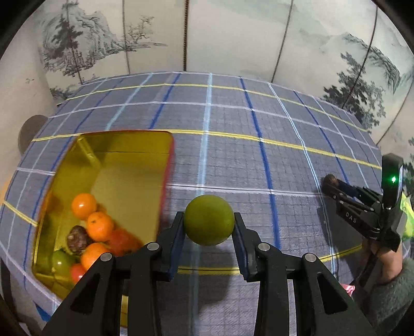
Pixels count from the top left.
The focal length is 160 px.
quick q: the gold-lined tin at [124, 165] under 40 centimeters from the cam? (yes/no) Yes.
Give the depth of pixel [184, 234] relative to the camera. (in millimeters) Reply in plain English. From the viewpoint of this photo, pixel [184, 234] is 103 millimeters away.
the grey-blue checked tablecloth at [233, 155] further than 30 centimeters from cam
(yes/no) No.
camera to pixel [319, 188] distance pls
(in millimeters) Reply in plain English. The camera is separated from pixel [319, 188] by 231 millimeters.
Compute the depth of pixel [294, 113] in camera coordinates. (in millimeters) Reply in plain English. Seen from the camera, pixel [294, 113] lies at a depth of 364 millimeters.
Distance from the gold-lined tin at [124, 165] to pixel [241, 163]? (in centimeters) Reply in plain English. Pixel [241, 163] and the gold-lined tin at [124, 165] sit about 18.5 centimeters from each other.
